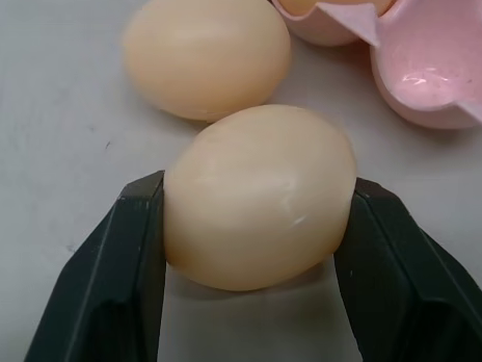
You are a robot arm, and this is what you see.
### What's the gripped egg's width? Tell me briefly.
The real-world width of the gripped egg is close to 3.9 centimeters.

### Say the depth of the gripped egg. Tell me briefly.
The gripped egg sits 8.0 centimeters from the camera.

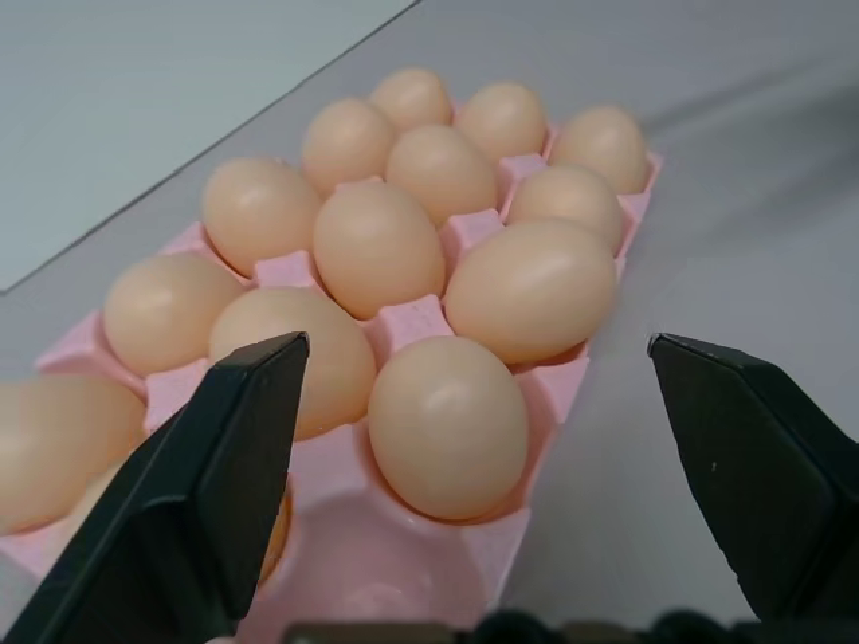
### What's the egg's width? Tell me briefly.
The real-world width of the egg is close to 3.7 centimeters.

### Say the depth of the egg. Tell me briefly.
The egg sits 11.4 centimeters from the camera.

